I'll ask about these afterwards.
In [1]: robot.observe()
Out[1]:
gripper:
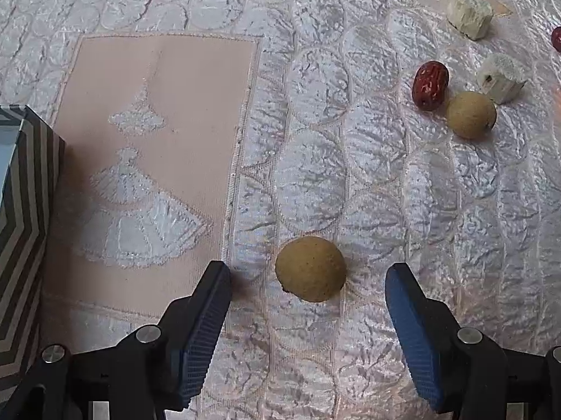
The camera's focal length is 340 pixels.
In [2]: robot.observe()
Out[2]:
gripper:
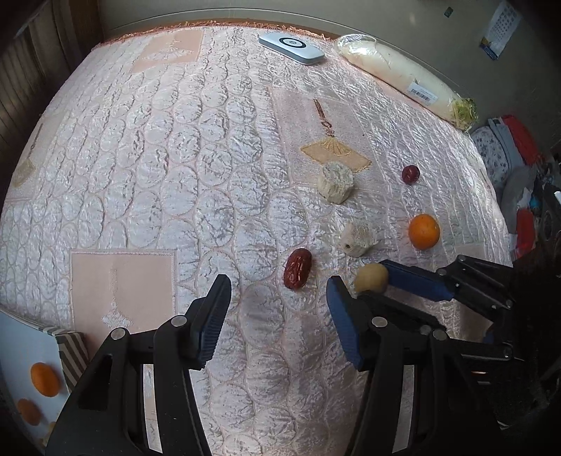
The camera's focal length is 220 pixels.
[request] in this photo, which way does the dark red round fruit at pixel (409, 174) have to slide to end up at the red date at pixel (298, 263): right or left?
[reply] left
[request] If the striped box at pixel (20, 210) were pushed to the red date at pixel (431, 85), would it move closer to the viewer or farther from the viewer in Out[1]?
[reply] farther
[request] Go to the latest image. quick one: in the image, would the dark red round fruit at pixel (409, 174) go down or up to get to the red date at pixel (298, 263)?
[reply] down
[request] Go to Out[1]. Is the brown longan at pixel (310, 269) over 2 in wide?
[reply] no
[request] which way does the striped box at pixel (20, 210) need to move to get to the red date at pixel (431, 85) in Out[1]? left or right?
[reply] right
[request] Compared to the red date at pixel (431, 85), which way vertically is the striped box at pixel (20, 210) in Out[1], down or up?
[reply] down
